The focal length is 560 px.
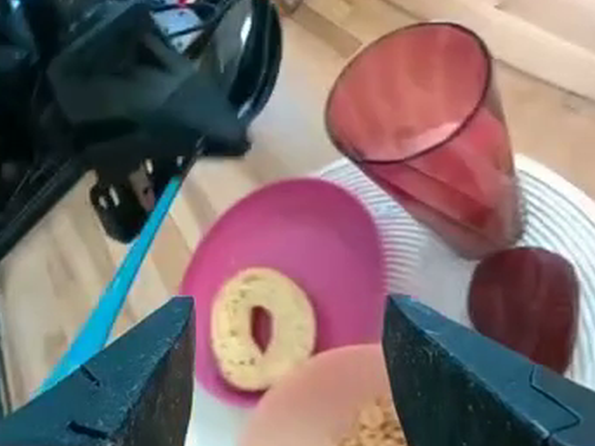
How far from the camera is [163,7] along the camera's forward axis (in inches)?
30.61

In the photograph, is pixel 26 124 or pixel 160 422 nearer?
pixel 160 422

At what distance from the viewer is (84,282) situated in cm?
67.7

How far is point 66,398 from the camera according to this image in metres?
0.062

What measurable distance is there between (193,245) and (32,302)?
0.936 ft

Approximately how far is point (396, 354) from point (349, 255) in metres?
0.365

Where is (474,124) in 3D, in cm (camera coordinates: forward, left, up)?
(28.4, -8.7, 4.9)

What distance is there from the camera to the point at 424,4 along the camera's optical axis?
0.563m

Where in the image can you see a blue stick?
(118, 282)

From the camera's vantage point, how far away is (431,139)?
14.45 inches

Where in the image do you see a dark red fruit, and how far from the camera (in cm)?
(523, 306), 32.7 cm

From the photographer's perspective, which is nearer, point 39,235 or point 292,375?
point 292,375

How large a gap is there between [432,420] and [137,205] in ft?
0.758

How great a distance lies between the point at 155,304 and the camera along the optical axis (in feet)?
1.921

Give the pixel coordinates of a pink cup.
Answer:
(434, 132)

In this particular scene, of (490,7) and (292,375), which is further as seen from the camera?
(490,7)

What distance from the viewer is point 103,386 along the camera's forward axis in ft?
0.216

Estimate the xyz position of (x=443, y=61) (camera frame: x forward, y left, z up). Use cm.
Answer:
(32.2, -8.1, 9.1)

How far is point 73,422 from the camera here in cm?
5.7

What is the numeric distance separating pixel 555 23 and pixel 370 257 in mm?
247
